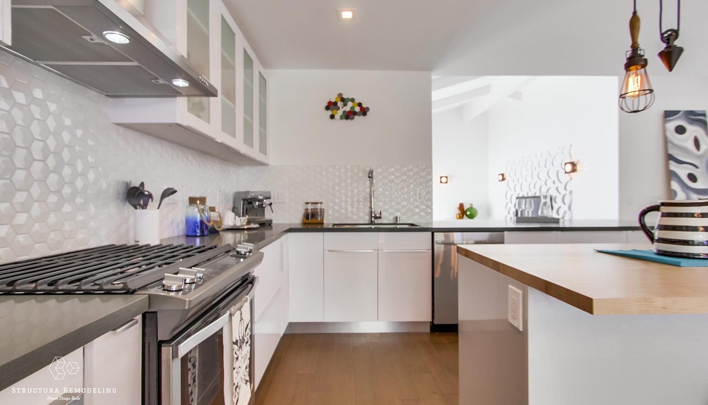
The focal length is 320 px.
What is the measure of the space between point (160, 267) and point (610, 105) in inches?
176

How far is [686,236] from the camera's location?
917mm

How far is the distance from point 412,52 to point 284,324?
8.04ft

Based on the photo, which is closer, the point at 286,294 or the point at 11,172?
the point at 11,172

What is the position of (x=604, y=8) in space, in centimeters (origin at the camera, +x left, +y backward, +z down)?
(-182, -235, -141)

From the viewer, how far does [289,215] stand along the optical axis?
10.2ft

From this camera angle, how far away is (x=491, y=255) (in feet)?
3.55

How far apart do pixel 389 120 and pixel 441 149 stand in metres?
4.90

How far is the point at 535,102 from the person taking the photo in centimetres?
536

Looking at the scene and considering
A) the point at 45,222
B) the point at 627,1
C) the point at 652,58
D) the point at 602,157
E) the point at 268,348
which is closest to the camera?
the point at 45,222

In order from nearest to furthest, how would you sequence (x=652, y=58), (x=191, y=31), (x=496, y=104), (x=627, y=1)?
(x=191, y=31) → (x=627, y=1) → (x=652, y=58) → (x=496, y=104)

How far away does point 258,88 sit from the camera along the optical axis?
272 cm

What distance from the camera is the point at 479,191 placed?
7535mm

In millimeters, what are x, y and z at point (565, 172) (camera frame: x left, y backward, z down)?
(-2873, -4395, -406)

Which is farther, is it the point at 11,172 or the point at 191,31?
the point at 191,31

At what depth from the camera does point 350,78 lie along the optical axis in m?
3.16

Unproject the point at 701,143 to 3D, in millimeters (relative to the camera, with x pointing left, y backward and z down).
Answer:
(-3775, -3514, -640)

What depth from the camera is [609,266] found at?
0.92 meters

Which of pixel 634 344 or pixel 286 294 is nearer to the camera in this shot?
pixel 634 344

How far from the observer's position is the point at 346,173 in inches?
124

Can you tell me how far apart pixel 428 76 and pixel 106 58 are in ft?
9.01

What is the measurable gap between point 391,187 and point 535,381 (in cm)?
242

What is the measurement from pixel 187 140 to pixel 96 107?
487 millimetres
